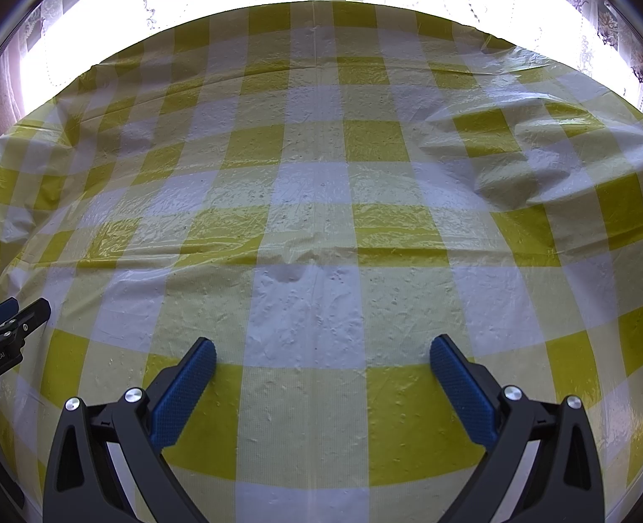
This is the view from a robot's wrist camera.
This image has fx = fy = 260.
Please report the distance between the lens and point (280, 78). Tell me briefly.
=> Around 246 millimetres.
Guess how far point (401, 225) is from the lens. Tell me briefly.
=> About 164 millimetres from the camera.
Could you work out the distance between point (410, 73) and point (337, 274)? Tell me briefly.
=> approx 263 millimetres
For this image, determine the depth of point (337, 274). Tell me briefly.
=> 141 millimetres.
